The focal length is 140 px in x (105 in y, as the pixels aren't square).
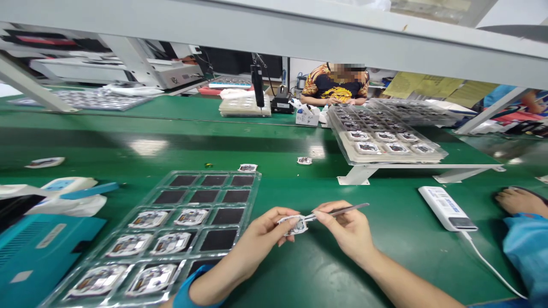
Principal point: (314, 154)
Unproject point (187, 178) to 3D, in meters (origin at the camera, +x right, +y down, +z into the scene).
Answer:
(-0.351, 0.090, 0.376)

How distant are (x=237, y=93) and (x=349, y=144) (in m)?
0.88

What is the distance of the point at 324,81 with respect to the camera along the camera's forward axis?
1.01 metres

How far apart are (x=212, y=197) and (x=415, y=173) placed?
634 mm

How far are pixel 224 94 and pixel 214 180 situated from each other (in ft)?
2.37

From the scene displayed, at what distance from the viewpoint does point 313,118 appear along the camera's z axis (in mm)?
660

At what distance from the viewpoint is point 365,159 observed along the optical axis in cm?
27.9

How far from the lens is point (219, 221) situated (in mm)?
296

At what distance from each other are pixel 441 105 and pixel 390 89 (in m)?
0.44

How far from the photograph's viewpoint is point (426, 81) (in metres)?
0.55

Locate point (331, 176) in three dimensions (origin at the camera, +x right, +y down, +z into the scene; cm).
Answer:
(5.7, 9.7, 43.5)

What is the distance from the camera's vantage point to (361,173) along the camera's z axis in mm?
353

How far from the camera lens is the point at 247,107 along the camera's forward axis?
27.73 inches

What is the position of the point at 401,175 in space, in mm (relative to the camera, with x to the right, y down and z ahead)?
(312, 102, 482)

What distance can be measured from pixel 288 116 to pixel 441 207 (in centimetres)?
77.4

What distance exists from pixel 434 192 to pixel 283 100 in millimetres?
798

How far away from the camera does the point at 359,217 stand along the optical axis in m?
0.22

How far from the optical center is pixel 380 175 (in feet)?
1.54
